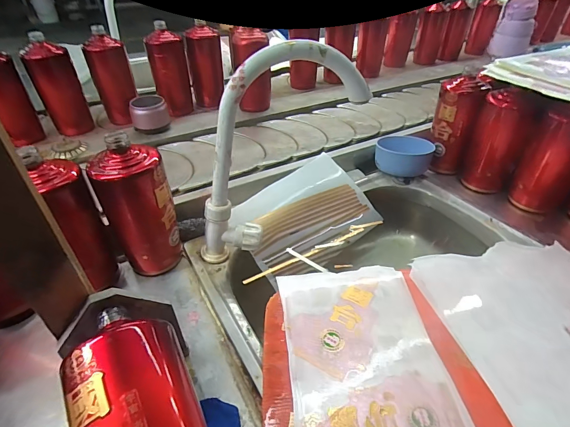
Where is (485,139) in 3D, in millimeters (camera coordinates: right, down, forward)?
(349, -129, 581)

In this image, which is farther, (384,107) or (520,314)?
(384,107)

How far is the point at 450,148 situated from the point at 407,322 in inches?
14.93

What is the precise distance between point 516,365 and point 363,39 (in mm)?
870

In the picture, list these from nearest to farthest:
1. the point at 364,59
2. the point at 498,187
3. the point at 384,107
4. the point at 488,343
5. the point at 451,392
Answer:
1. the point at 451,392
2. the point at 488,343
3. the point at 498,187
4. the point at 384,107
5. the point at 364,59

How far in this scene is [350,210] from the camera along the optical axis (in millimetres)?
622

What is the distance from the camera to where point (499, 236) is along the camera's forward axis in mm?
535

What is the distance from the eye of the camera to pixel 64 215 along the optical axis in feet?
1.172

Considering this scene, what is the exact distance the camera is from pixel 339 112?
81.8 centimetres

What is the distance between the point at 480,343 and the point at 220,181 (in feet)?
1.165

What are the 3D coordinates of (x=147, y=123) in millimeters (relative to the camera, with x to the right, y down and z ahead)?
(-275, -180, 667)

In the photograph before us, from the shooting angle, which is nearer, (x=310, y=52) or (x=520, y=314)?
(x=310, y=52)

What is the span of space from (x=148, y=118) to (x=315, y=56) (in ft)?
1.422

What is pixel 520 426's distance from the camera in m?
0.308

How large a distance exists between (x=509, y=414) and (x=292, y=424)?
20.5cm

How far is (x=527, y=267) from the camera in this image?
45.1 centimetres

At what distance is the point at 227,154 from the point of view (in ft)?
1.304

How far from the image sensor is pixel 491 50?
43.01 inches

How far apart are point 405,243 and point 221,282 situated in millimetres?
362

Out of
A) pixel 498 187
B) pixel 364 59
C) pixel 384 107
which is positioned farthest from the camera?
pixel 364 59

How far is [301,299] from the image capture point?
1.402 feet

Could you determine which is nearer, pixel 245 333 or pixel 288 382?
pixel 288 382

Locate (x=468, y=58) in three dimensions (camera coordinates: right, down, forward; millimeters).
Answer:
(635, -539, 1158)
